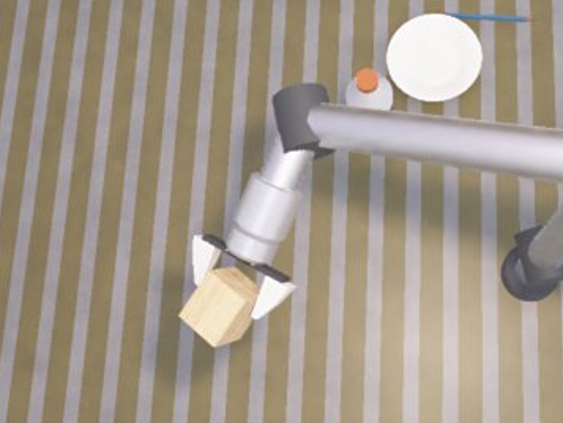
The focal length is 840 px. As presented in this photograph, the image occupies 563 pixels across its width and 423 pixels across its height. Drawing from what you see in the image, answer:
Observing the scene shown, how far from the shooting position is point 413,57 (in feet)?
4.205

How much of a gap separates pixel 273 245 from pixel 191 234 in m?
0.399

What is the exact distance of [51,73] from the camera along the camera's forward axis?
1.374 m

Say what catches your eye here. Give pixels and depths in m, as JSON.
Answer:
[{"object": "plate", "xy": [434, 57], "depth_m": 1.277}, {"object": "block", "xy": [221, 306], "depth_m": 0.892}]

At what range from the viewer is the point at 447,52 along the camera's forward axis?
4.184 feet

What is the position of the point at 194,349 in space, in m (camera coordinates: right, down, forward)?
(-0.126, 0.200, 1.233)

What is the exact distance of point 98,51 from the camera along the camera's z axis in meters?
1.370

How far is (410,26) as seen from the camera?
127.9 centimetres

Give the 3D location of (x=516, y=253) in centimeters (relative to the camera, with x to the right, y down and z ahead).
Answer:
(32.6, 5.8, 115.9)

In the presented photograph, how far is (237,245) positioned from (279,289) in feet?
0.212

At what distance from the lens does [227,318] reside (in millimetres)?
889

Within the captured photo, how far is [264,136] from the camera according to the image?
4.242 feet

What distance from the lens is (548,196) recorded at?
47.46 inches
